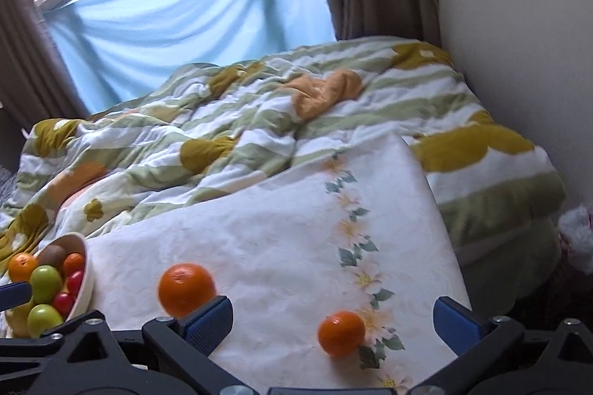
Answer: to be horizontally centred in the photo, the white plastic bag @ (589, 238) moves left.
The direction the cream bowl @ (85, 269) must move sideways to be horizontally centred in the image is right.
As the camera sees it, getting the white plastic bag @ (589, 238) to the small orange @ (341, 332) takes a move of 53 centimetres left, 5 centimetres down and 29 centimetres back.
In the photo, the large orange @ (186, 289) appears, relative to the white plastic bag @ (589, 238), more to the left.
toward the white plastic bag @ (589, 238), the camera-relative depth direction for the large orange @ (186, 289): farther
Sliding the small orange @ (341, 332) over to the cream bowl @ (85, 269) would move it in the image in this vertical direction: up.
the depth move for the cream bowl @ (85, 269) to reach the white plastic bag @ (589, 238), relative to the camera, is farther
